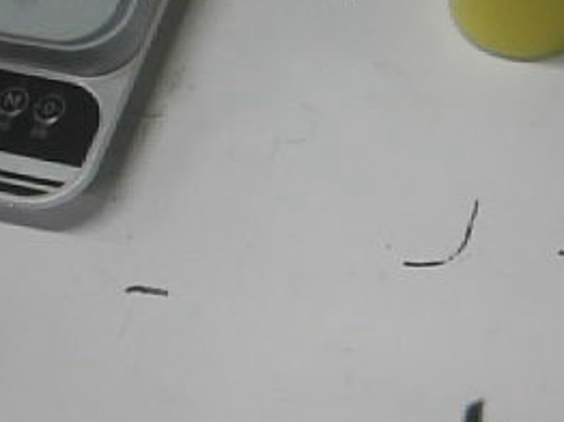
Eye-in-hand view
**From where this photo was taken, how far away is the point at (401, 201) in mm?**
Maybe 387 mm.

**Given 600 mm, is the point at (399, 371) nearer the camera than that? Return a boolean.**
true

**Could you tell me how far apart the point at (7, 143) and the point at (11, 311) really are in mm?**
About 60 mm apart.

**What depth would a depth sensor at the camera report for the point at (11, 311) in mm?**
The depth is 393 mm.

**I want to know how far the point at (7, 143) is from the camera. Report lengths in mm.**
Estimated at 401 mm.

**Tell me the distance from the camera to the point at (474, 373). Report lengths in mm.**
It's roughly 352 mm from the lens.

